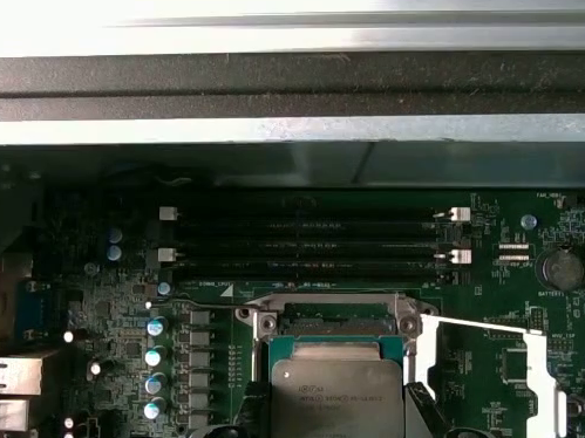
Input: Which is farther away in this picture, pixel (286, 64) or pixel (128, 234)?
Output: Of pixel (286, 64) and pixel (128, 234), the camera is farther from pixel (128, 234).
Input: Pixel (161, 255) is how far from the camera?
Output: Judging by eye, pixel (161, 255) is 22.5 cm from the camera.
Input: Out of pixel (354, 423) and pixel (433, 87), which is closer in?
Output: Between pixel (354, 423) and pixel (433, 87), the one that comes first in depth is pixel (433, 87).
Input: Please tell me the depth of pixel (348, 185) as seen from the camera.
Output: Judging by eye, pixel (348, 185) is 23.5 cm from the camera.
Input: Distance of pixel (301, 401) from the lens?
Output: The distance from the camera to pixel (301, 401) is 14.7 cm.
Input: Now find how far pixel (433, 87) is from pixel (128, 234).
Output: The segment joining pixel (128, 234) and pixel (433, 87) has a length of 19.7 cm.
